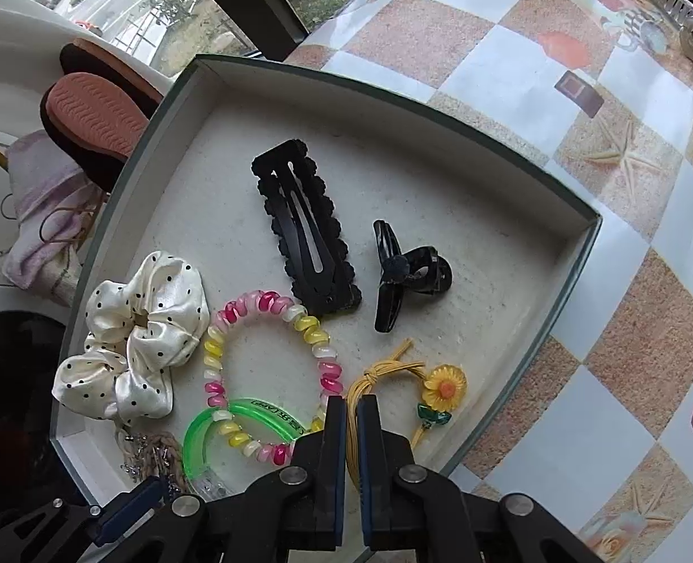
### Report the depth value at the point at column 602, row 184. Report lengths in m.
roughly 0.124 metres

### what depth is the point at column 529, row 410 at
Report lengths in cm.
roughly 12.4 centimetres

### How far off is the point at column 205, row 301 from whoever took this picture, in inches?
roughly 6.4 inches

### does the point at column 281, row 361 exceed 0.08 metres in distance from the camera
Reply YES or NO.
YES

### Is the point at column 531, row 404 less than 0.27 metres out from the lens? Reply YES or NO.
YES

